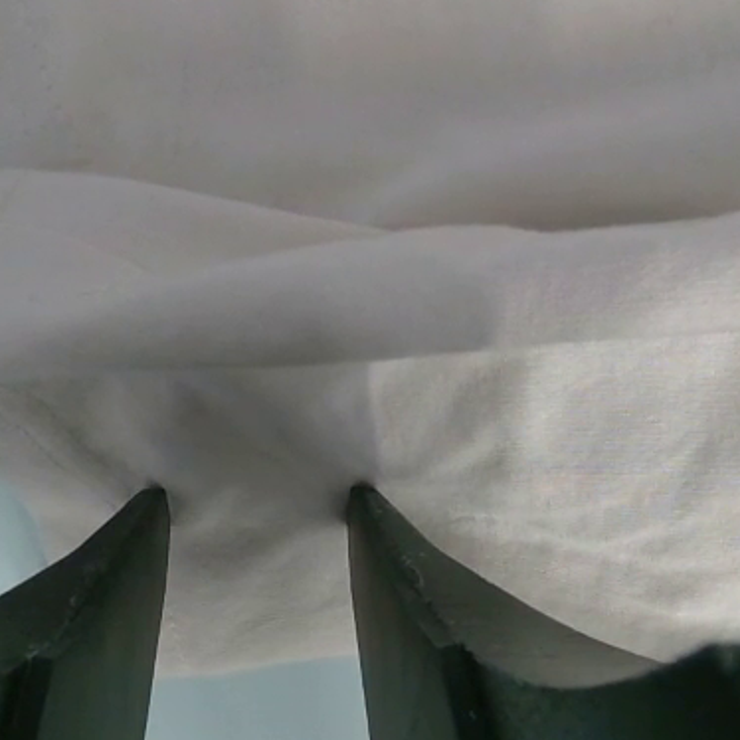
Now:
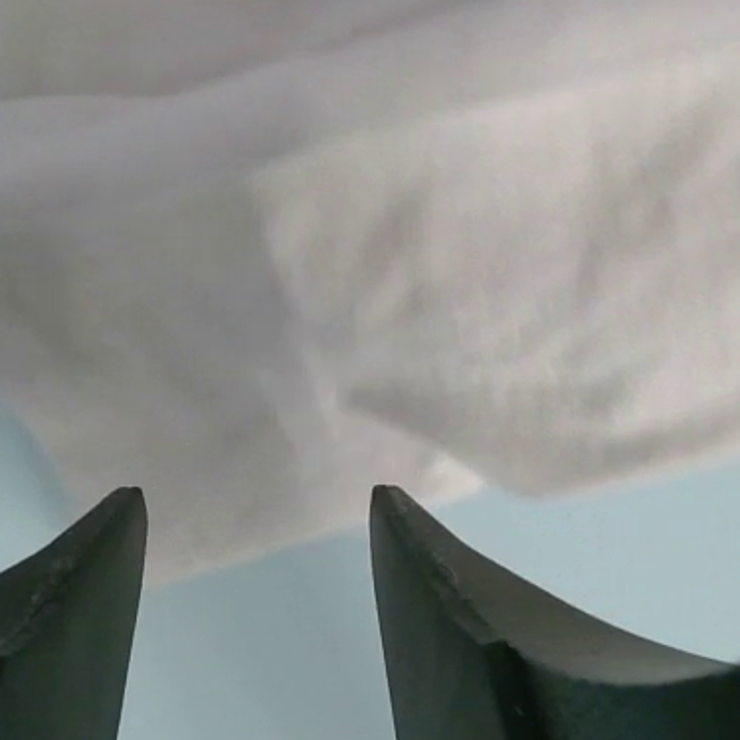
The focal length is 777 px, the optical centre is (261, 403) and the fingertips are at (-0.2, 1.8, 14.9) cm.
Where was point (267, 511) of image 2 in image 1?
[271, 624]
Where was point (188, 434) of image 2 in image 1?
[203, 536]
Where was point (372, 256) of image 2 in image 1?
[463, 413]
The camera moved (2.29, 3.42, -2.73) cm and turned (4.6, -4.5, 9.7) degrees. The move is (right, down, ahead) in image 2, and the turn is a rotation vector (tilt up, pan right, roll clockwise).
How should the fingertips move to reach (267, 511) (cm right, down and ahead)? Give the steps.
Match in image 1: (271, 624)
Lens distortion: small
Corrected for the turn = (271, 624) rotated by (-4.6, 4.5, -9.7) degrees = (377, 684)
Shift in y = 684 - 511 = 173 px
Pixels from centre = 684 - 403 = 281 px
Depth = (focal length * move down - pixels from centre * move ahead) / shift = (777 * 3.42 - 281 * (-2.73)) / 173 = (2657.34 - (-767.13)) / 173 = 3424.47 / 173 = 19.8 cm
Right of the camera = (x - centre x) * depth / focal length = (267 - 261) * 19.8 / 777 = 0.2 cm
Down from the camera = (y - centre y) * depth / focal length = (511 - 403) * 19.8 / 777 = 2.8 cm
Offset = (right, down, depth) - fingertips = (0.2, 2.8, 19.8) - (-0.2, 1.8, 14.9) = (0.4, 1.0, 4.9) cm
Is that point where the fingertips would close? no
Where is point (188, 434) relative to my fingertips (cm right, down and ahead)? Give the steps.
Match in image 1: (203, 536)
Lens distortion: small
Corrected for the turn = (203, 536) rotated by (-4.6, 4.5, -9.7) degrees = (292, 604)
Shift in y = 604 - 434 = 170 px
Pixels from centre = 604 - 403 = 201 px
Depth = (focal length * move down - pixels from centre * move ahead) / shift = (777 * 3.42 - 201 * (-2.73)) / 170 = (2657.34 - (-548.73)) / 170 = 3206.07 / 170 = 18.9 cm
Right of the camera = (x - centre x) * depth / focal length = (188 - 261) * 18.9 / 777 = -1.8 cm
Down from the camera = (y - centre y) * depth / focal length = (434 - 403) * 18.9 / 777 = 0.8 cm
Offset = (right, down, depth) - fingertips = (-1.8, 0.8, 18.9) - (-0.2, 1.8, 14.9) = (-1.6, -1.0, 4.0) cm
Is that point where the fingertips would close? no
